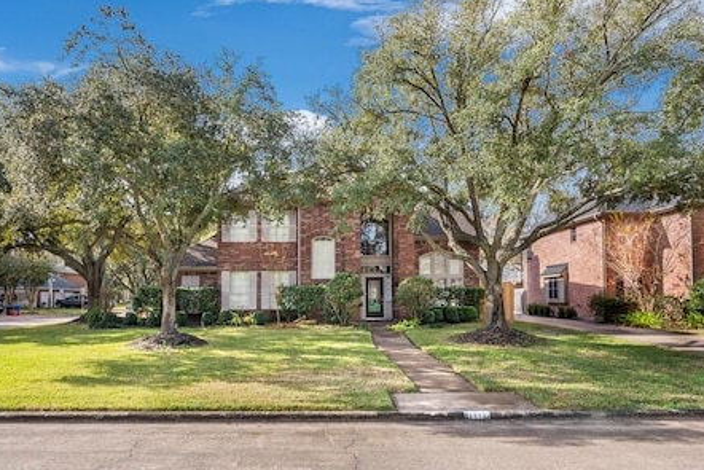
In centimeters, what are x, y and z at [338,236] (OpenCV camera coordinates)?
(-62, 10, 2392)

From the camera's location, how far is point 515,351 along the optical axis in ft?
49.5

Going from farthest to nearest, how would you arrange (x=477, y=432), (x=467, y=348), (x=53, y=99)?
(x=467, y=348), (x=53, y=99), (x=477, y=432)

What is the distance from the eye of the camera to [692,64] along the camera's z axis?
14.6m

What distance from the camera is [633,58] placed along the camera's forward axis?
14.5m

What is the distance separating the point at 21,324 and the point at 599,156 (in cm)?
2897

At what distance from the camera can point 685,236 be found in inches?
1082

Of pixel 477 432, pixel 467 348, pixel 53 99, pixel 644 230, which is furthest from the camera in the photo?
pixel 644 230

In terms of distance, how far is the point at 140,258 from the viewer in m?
32.1

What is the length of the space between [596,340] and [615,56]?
29.2 ft

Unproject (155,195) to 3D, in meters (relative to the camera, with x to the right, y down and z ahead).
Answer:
(-5.37, -1.07, 14.85)

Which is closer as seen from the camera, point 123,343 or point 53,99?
point 53,99

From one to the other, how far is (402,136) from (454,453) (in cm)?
1136

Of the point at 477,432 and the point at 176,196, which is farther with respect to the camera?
the point at 176,196

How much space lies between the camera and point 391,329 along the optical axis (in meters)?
23.0

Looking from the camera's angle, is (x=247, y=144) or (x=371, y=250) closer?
(x=247, y=144)

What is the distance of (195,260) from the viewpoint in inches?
1106

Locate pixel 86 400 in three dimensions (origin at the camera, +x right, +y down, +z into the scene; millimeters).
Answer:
(-4315, 2690, 8566)

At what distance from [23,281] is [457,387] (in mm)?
50513

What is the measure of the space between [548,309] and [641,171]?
72.9 feet

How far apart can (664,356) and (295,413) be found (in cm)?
1082

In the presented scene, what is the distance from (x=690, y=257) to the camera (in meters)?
27.3

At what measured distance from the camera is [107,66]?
14022mm
